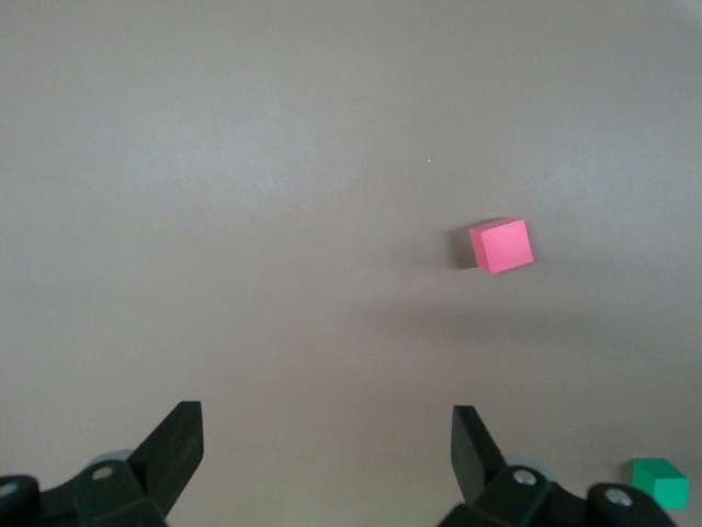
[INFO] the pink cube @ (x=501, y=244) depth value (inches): 22.1
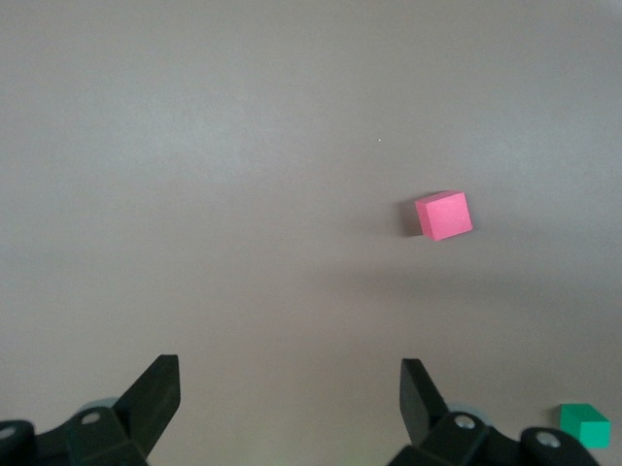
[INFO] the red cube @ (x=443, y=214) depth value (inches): 22.0
